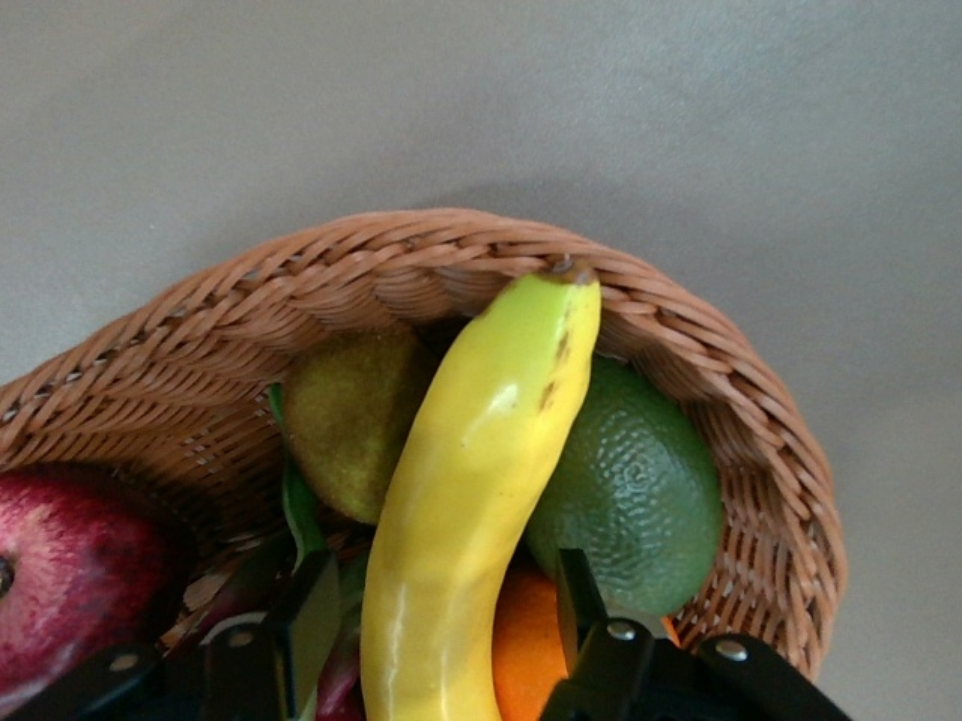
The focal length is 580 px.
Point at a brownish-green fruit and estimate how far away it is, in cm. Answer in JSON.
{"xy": [355, 422], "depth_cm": 17.6}
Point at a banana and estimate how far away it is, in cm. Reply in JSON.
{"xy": [481, 467], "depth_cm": 14.4}
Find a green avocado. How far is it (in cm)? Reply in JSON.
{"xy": [632, 481], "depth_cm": 16.1}
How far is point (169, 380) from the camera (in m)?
0.18
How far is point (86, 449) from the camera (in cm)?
19.9
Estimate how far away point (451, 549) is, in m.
0.15
